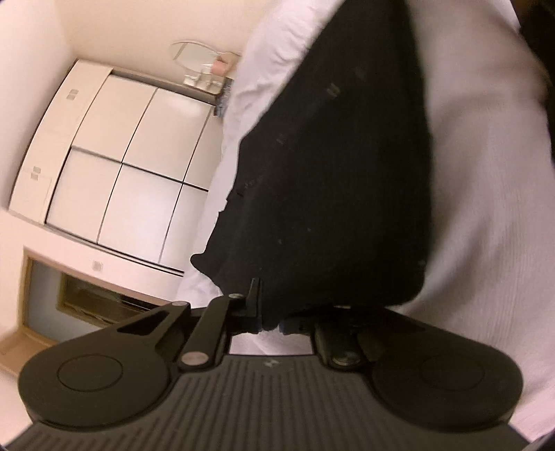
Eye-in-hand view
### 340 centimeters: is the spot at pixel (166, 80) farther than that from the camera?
no

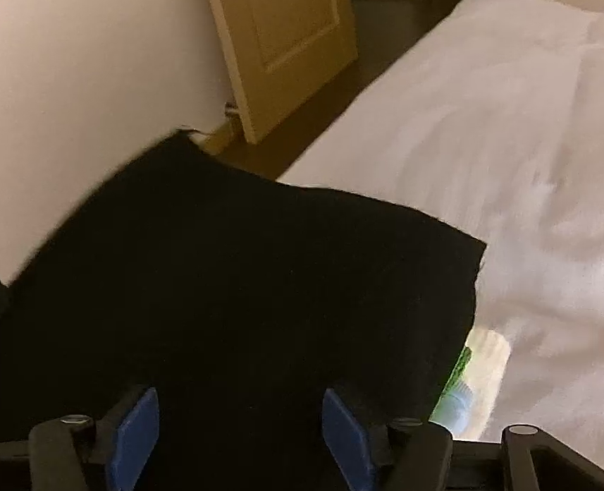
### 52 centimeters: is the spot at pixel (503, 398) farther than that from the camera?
no

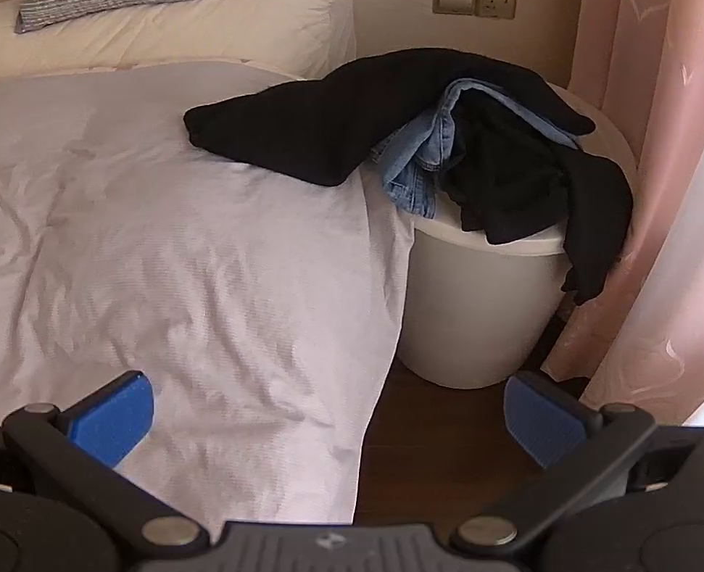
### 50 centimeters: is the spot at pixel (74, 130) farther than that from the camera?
yes

